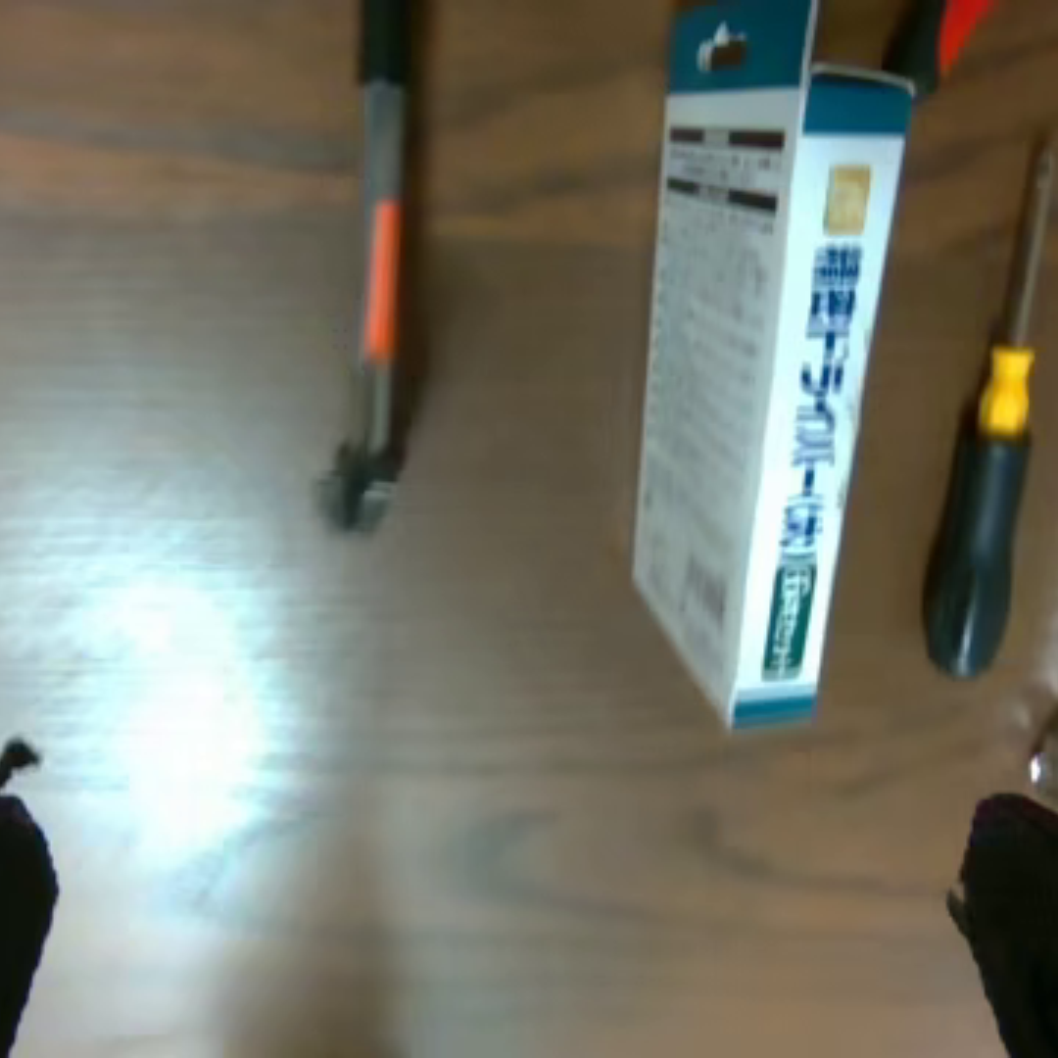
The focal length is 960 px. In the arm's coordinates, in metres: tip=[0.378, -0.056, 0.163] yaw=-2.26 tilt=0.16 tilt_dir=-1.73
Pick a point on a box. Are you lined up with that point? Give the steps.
Box: pixel (783, 130)
Going straight down, the gripper lands at: (411, 434)
Offset right in the picture: about 0.065 m
Offset up in the picture: about 0.074 m
Picture right, in the arm's axes = (cos(yaw), sin(yaw)) = (cos(-2.26), sin(-2.26)) = (-0.636, -0.772)
Picture up, in the arm's axes = (-sin(yaw), cos(yaw)) = (0.772, -0.636)
Move = offset right * picture right + offset up * picture up = 0.065 * (-0.636, -0.772) + 0.074 * (0.772, -0.636) = (0.016, -0.097) m
Target = tip + move = (0.378, -0.056) + (0.016, -0.097) = (0.394, -0.153) m
Distance to move = sqrt(0.016^2 + (-0.097)^2) = 0.098 m
Lined up (within 0.02 m)? 0.098 >= 0.02, so no
